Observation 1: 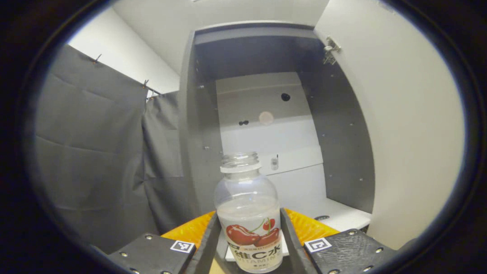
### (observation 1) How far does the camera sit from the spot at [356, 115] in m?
Around 0.266 metres.

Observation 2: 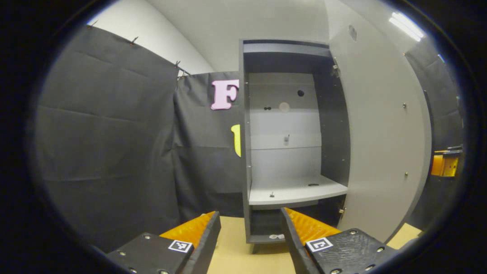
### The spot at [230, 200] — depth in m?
Around 1.075 metres.

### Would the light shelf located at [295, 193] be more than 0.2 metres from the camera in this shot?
Yes.

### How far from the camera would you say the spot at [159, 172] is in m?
Around 1.073 metres.

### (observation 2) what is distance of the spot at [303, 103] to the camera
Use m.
Around 0.725 metres.

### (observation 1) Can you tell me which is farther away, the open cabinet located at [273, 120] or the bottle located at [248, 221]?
The open cabinet.

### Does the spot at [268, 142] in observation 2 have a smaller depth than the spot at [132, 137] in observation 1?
Yes.

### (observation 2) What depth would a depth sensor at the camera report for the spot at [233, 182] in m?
Around 1.089 metres.

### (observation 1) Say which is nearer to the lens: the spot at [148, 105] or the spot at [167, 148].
The spot at [167, 148].

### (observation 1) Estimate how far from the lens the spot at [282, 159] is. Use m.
Around 0.481 metres.

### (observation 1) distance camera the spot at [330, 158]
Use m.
Around 0.420 metres.

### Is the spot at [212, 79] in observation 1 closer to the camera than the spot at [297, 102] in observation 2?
Yes.

